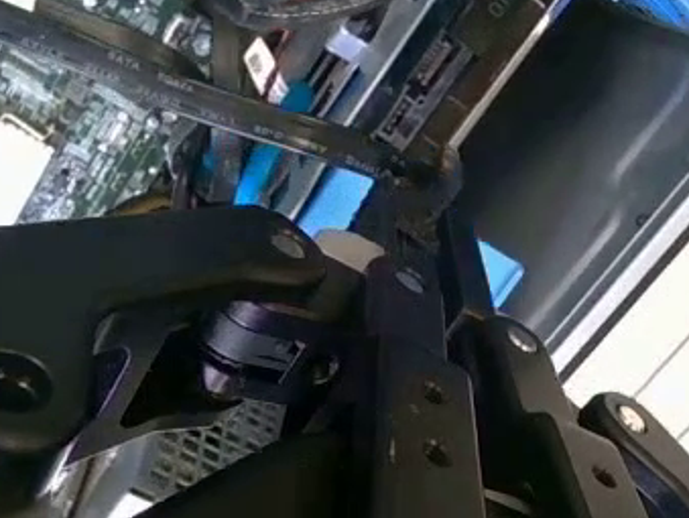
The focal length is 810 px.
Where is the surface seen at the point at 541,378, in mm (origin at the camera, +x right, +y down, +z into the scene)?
(28, 17, 113)

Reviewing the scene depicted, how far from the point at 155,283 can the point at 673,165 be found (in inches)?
5.61

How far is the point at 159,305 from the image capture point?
0.091 meters

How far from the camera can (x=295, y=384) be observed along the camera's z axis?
4.38 inches

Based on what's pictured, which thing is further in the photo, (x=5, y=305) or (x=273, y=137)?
(x=273, y=137)

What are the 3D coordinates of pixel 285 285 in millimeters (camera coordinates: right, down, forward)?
(-7, 3, 104)

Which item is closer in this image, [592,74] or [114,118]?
[592,74]

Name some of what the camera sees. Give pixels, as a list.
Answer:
- thin black wire (253, 100)

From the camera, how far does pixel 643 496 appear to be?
0.341 ft

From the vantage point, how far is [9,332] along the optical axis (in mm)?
74

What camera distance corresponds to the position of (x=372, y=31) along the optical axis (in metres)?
0.217

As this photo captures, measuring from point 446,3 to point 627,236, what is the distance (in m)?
0.069

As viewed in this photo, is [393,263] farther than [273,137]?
No

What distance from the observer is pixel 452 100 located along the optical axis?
0.177m

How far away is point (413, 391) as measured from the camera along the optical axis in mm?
90

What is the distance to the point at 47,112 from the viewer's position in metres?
0.301

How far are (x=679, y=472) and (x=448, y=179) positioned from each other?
73 millimetres

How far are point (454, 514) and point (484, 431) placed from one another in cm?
3.5
